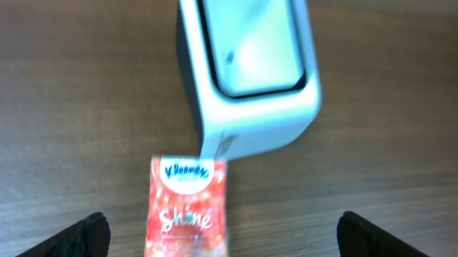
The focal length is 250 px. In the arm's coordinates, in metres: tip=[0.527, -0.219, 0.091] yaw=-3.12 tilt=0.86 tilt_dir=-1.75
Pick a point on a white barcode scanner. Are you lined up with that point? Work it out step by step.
White barcode scanner: at (247, 57)
Spot straight below the gripper: (196, 231)
Error right in the picture ≈ 0.022 m
Error up in the picture ≈ 0.109 m
Picture right, in the arm's axes = (cos(yaw), sin(yaw)) = (cos(-3.12), sin(-3.12)) = (-1.000, -0.022)
Picture up, in the arm's axes = (-sin(yaw), cos(yaw)) = (0.022, -1.000)
Move = error right * picture right + error up * picture up = 0.022 * (-1.000, -0.022) + 0.109 * (0.022, -1.000) = (-0.020, -0.109) m
New position = tip + move = (0.527, -0.219) + (-0.020, -0.109) = (0.507, -0.328) m
Distance to move = sqrt((-0.020)^2 + (-0.109)^2) = 0.111 m
Lined up (within 0.02 m)? 0.111 >= 0.02, so no
